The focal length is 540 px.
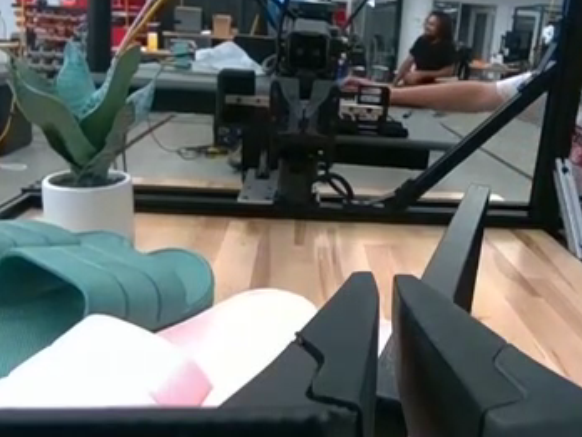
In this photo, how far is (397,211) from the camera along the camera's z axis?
2.616 ft

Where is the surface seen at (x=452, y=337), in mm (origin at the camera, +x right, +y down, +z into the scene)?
(23, 17, 75)

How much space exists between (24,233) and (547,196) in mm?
684

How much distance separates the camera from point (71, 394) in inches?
9.24

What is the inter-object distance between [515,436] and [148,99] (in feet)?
2.207

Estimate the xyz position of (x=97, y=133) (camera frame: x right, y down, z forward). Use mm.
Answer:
(-220, -99, 638)

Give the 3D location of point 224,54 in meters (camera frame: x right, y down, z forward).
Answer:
(-0.152, -0.385, 1.272)

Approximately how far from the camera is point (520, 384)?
6.1cm

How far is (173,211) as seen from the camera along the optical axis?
0.785 meters

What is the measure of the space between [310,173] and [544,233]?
357 millimetres

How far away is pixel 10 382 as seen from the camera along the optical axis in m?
0.248

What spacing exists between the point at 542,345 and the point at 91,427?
0.516 metres

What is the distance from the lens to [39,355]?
26.5 cm

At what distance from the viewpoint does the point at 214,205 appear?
783mm

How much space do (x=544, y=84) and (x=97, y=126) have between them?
0.583 m

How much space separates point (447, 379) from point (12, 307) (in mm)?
349

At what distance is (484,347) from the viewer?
71 millimetres

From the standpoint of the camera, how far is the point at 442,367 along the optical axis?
0.070 meters
